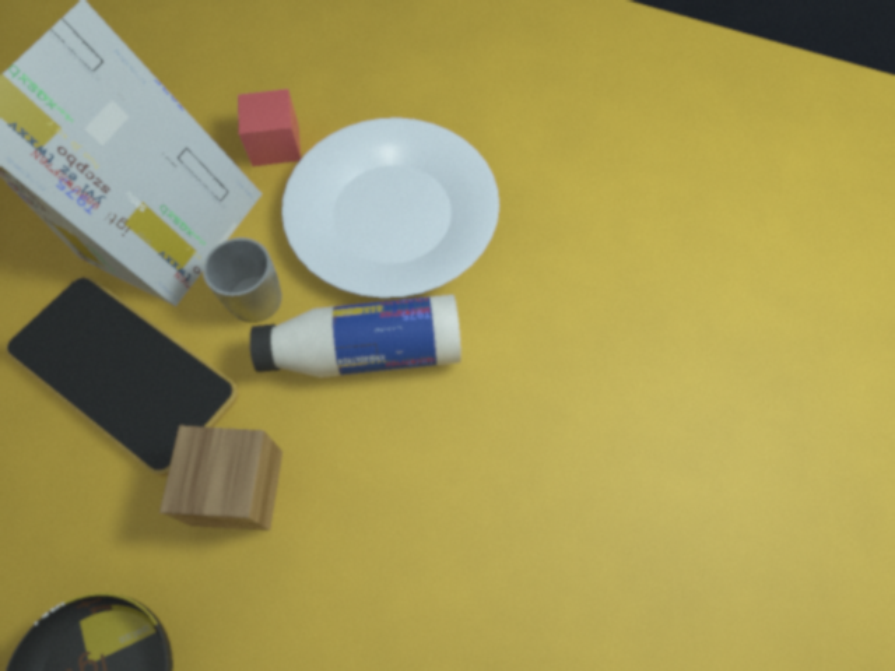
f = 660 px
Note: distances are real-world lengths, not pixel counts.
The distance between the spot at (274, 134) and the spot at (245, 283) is 11.1 centimetres.
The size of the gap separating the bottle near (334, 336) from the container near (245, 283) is 1.3 centimetres.
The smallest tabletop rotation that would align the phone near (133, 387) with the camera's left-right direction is 35 deg.
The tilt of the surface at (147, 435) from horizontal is 0 deg.
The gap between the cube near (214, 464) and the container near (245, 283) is 8.5 centimetres.
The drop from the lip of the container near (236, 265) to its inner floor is 4.3 centimetres.
